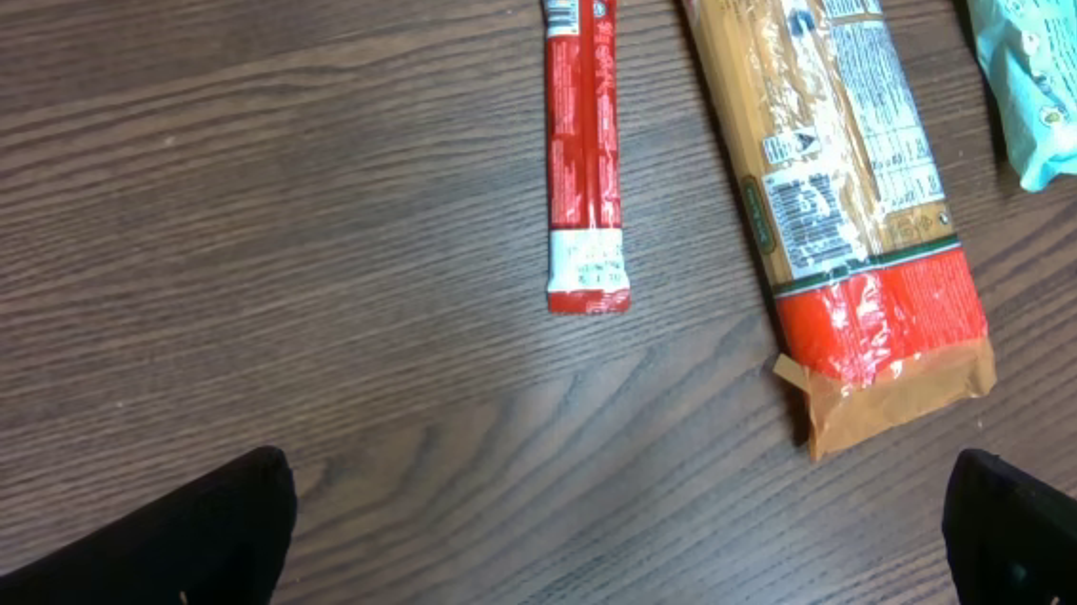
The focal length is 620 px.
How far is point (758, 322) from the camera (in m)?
0.266
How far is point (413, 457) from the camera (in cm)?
23.9
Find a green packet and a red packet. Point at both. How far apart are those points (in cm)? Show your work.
Green packet: at (1055, 54), depth ~ 27.1 cm
Red packet: at (590, 284), depth ~ 25.0 cm
Difference across the image ~ 22.9 cm
Depth difference = 27.1 - 25.0 = 2.1 cm
Straight-line distance = sqrt(difference across the image**2 + depth difference**2) = sqrt(22.9**2 + 2.1**2) = 23.0 cm
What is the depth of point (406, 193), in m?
0.250
